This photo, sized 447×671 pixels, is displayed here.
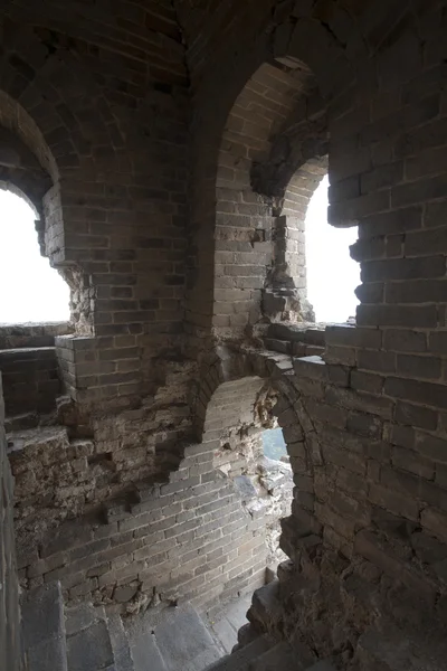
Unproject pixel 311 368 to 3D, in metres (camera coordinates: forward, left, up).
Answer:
(2.71, -0.64, -0.24)

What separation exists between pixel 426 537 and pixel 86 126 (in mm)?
4341

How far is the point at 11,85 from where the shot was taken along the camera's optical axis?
3.36 meters

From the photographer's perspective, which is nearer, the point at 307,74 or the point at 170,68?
the point at 307,74

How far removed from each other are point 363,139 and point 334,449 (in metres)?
2.03

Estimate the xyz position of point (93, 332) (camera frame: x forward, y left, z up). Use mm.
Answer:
(3971, 1398, 30)

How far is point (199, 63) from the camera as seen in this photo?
12.7 feet

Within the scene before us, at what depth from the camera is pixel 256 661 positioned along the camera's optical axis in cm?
257

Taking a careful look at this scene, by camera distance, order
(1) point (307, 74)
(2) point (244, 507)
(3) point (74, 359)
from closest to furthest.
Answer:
(1) point (307, 74)
(3) point (74, 359)
(2) point (244, 507)

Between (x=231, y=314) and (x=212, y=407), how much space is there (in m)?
1.15

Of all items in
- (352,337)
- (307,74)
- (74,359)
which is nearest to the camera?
(352,337)

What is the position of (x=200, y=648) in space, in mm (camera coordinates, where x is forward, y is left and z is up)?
(3867, 240, -3266)

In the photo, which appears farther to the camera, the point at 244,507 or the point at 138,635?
the point at 244,507

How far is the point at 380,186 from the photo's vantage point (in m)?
2.18

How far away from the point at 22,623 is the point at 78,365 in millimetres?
2371

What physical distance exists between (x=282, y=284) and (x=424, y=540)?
2.62 metres

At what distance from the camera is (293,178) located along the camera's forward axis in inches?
153

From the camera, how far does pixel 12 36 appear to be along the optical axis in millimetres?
3293

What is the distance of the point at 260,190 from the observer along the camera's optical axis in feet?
12.8

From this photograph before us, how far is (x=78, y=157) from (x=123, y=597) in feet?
15.3

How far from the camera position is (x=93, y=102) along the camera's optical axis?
364cm

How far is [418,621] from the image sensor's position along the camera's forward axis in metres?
1.94

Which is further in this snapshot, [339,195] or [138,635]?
[138,635]
